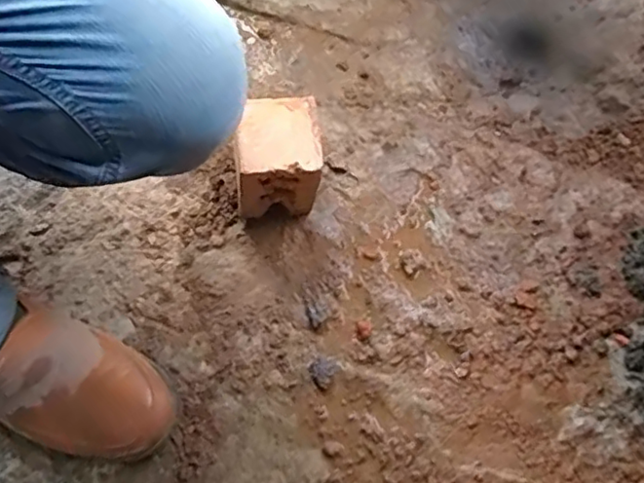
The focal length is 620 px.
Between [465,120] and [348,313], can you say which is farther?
[465,120]

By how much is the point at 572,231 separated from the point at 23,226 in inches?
20.23

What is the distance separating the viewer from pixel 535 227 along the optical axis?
0.57 meters

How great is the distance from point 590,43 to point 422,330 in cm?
40.2

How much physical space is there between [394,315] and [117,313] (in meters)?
0.25

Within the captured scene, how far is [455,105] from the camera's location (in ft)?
2.17

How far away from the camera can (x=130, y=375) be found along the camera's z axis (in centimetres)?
49.3

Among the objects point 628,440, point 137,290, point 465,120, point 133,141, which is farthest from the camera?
point 465,120

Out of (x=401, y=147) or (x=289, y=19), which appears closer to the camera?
(x=401, y=147)

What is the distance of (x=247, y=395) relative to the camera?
1.746ft

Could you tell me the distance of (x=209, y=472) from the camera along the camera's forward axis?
50.9 centimetres

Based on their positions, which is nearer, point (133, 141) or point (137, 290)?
point (133, 141)

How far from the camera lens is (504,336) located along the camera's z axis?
54.2 centimetres

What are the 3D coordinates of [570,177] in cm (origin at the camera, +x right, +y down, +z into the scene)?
(24.3, -6.3, 59.9)

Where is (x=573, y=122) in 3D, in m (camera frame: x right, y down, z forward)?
(0.269, -0.128, 0.652)

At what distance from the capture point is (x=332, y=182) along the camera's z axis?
60.6cm

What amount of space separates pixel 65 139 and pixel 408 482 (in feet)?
1.19

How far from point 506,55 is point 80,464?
58.4 cm

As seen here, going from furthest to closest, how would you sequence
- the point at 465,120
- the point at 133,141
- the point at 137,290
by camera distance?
the point at 465,120 > the point at 137,290 > the point at 133,141

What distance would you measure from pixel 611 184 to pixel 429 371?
256 mm

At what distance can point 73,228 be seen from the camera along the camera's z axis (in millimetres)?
587

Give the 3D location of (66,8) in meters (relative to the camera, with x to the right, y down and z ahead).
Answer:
(-0.146, -0.134, 0.345)

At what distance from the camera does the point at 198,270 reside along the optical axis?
575mm
